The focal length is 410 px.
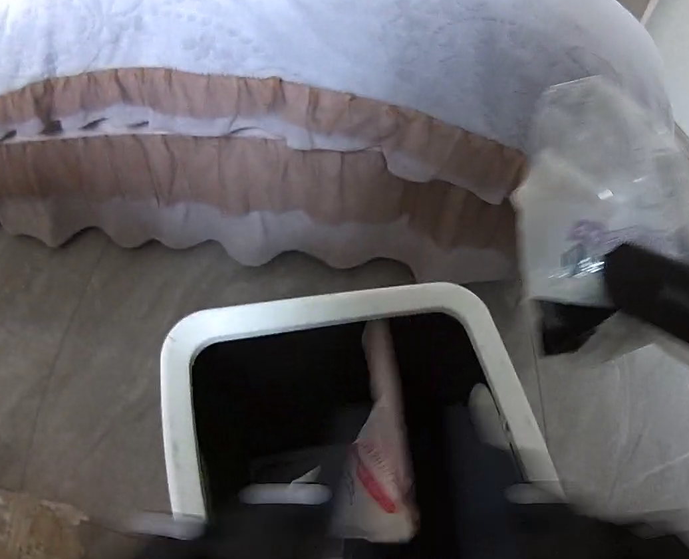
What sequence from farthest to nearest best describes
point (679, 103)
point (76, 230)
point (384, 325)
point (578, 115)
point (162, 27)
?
point (679, 103), point (76, 230), point (162, 27), point (384, 325), point (578, 115)

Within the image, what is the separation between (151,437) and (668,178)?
533 millimetres

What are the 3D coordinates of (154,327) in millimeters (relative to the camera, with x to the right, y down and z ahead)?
(-271, 60, 534)

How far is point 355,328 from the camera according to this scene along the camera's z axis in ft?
0.819

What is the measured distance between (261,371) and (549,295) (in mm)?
207

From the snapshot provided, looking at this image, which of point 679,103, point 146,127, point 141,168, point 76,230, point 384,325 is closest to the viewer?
point 384,325

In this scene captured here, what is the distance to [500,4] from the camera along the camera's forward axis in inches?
10.78

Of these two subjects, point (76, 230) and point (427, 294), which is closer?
point (427, 294)

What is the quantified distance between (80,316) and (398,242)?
487 millimetres

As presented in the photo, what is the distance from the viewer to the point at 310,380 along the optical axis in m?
0.290

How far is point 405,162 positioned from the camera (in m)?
0.397

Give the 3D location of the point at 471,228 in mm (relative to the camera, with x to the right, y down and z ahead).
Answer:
(152, -63, 476)

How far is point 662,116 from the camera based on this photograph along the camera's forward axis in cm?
30.2

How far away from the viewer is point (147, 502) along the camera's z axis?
391 mm

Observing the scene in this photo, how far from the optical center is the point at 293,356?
0.840 ft

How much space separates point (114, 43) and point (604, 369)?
2.668 ft

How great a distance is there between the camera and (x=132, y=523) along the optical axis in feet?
1.217

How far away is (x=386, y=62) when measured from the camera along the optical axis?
332 millimetres

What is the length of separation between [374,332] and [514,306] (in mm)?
444

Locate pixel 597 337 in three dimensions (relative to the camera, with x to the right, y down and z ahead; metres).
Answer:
(0.068, 0.015, 0.094)

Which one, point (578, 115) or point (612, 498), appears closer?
point (578, 115)

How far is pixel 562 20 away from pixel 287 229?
1.327 ft
